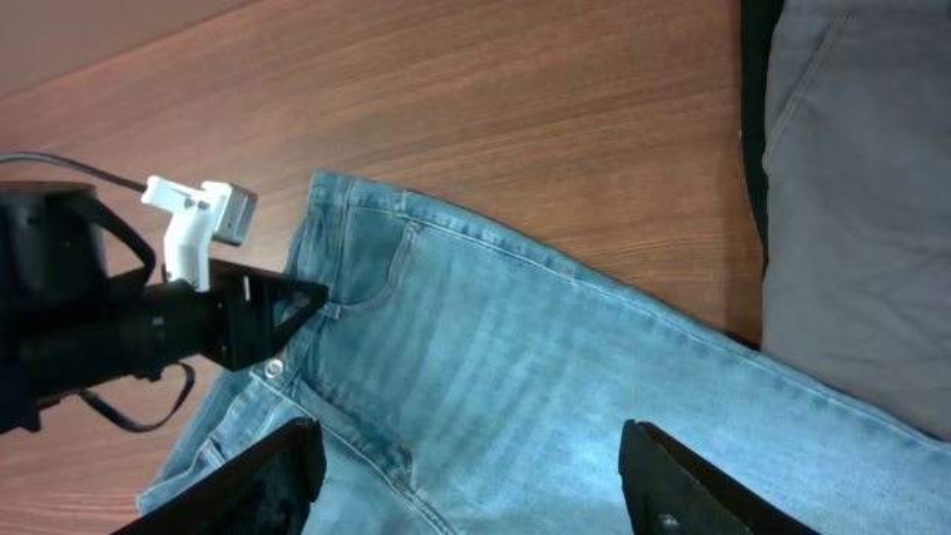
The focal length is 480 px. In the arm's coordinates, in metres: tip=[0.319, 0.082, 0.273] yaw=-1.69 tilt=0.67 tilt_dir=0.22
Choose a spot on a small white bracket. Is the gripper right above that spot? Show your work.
Small white bracket: at (195, 225)
Spot straight below the gripper: (570, 386)
Offset right in the picture ≈ -0.232 m
Offset up in the picture ≈ 0.106 m
Picture right, in the arm's axes = (cos(yaw), sin(yaw)) = (cos(-1.69), sin(-1.69)) = (-0.119, -0.993)
Picture up, in the arm's axes = (-sin(yaw), cos(yaw)) = (0.993, -0.119)
Move = offset right × picture right + offset up × picture up = -0.232 × (-0.119, -0.993) + 0.106 × (0.993, -0.119) = (0.133, 0.218) m
New position = tip + move = (0.319, 0.082) + (0.133, 0.218) = (0.452, 0.300) m
Distance to move = √(0.133² + 0.218²) = 0.255 m
Lined up (within 0.02 m)? 0.255 ≥ 0.02, so no
